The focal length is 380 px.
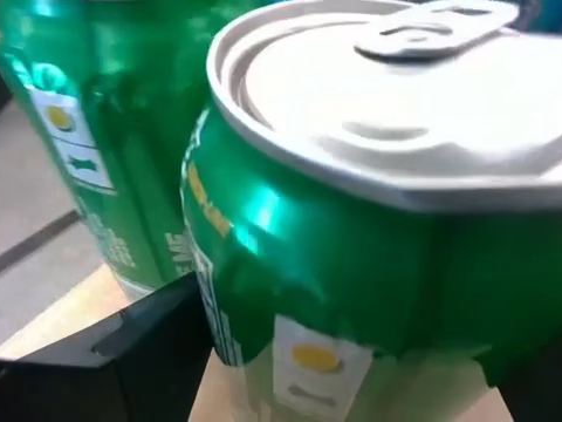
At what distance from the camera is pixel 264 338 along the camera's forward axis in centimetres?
7.1

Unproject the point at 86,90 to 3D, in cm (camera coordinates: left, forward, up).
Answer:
(3.8, 7.8, 2.4)

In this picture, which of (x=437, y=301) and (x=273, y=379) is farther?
(x=273, y=379)

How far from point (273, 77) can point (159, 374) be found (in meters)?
0.06

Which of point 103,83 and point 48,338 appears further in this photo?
point 48,338

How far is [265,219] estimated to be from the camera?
0.06m

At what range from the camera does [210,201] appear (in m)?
0.07

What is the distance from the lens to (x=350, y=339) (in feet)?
0.20

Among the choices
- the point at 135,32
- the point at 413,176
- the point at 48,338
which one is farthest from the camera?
the point at 48,338

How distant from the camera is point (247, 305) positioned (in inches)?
2.68

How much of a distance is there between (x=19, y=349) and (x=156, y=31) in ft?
0.44

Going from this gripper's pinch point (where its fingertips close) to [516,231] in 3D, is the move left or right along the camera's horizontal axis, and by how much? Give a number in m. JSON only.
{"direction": "right", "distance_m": 0.018}

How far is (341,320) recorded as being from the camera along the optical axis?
6.1cm

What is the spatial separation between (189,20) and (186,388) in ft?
0.25

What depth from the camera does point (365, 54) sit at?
0.230 feet

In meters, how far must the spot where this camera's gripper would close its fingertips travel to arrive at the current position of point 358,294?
0.05

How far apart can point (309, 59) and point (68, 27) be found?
0.05 meters

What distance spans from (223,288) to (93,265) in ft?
4.73

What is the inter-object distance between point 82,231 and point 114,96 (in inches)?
61.11

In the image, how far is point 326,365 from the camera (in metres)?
0.07

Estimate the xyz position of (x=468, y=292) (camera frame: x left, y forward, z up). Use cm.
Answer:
(-3.0, 5.8, -1.3)

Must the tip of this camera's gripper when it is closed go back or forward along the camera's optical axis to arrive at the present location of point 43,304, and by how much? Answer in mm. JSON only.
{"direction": "forward", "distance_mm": 1143}

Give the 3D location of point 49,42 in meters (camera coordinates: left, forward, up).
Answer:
(0.044, 0.075, 0.032)

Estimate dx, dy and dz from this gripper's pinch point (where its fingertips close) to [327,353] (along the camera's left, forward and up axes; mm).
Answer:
(10, -42, -5)

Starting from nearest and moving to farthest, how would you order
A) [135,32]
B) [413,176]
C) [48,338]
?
1. [413,176]
2. [135,32]
3. [48,338]

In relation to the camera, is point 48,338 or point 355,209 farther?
point 48,338

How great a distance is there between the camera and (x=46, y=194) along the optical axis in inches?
62.75
